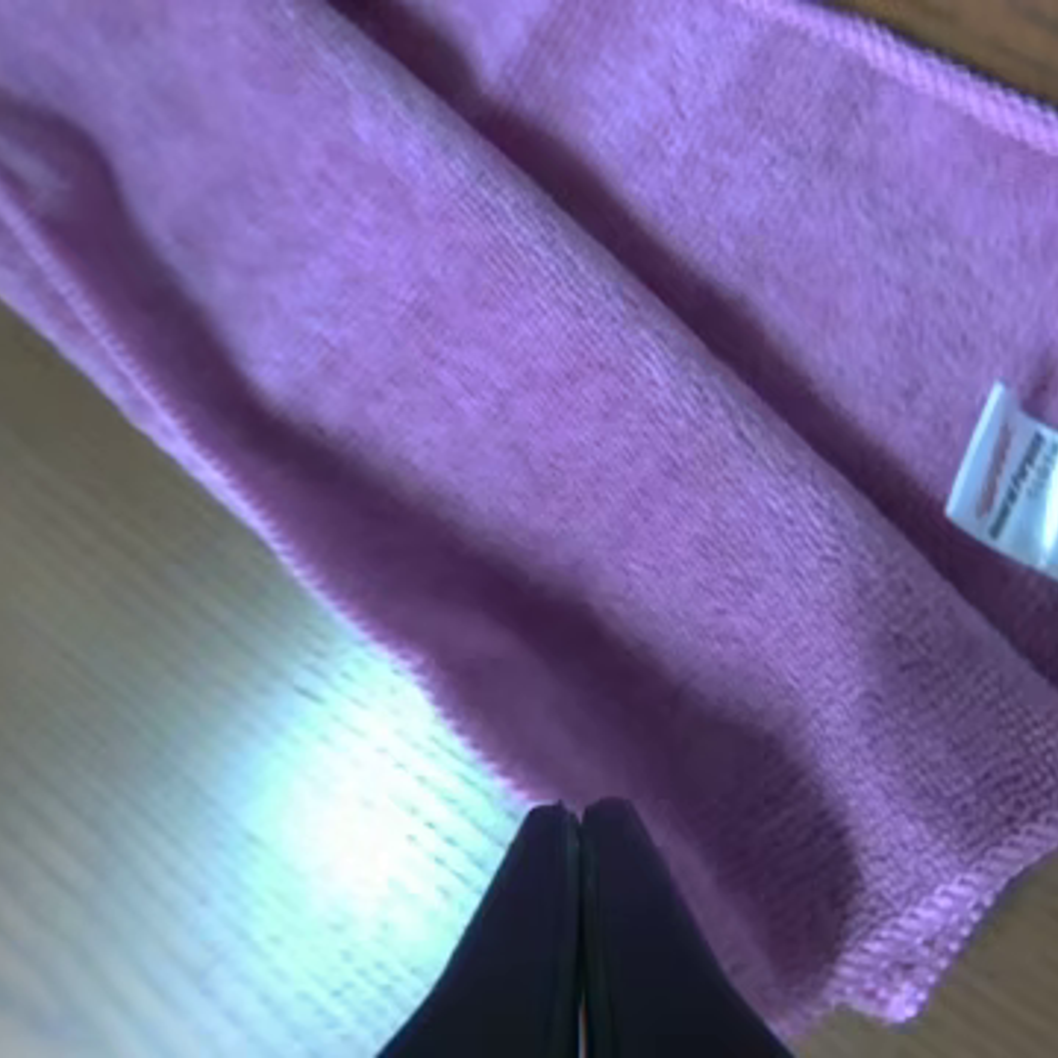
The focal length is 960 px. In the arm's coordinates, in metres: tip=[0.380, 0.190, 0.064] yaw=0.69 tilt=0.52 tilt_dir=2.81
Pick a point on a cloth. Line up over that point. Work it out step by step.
Cloth: pixel (559, 289)
Going straight down, the gripper lands at: (671, 754)
Gap right in the image ≈ -0.018 m
Gap up in the image ≈ 0.074 m
Image right, in the arm's axes = (cos(yaw), sin(yaw)) = (cos(0.69), sin(0.69)) = (0.771, 0.637)
Image up, in the arm's axes = (-sin(yaw), cos(yaw)) = (-0.637, 0.771)
Move = gap right × image right + gap up × image up = -0.018 × (0.771, 0.637) + 0.074 × (-0.637, 0.771) = (-0.061, 0.046) m
Goal = tip + move = (0.380, 0.190) + (-0.061, 0.046) = (0.319, 0.236) m
Distance to move = √((-0.061)² + 0.046²) = 0.076 m
Lined up already (within 0.02 m)? 0.076 ≥ 0.02, so no
